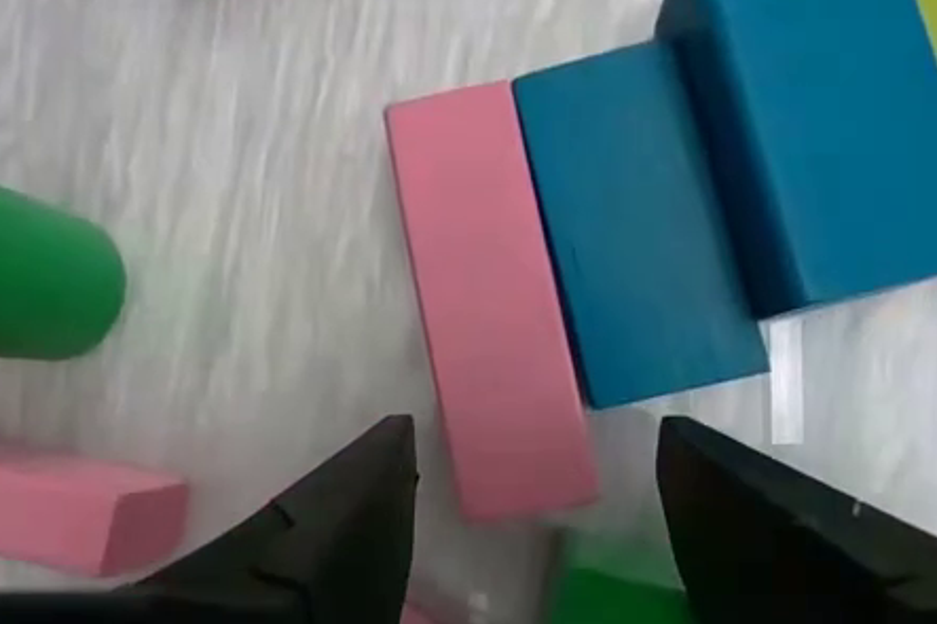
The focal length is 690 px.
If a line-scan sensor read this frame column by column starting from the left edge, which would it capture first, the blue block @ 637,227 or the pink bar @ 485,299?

the pink bar

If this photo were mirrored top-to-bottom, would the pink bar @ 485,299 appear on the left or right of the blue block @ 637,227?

left

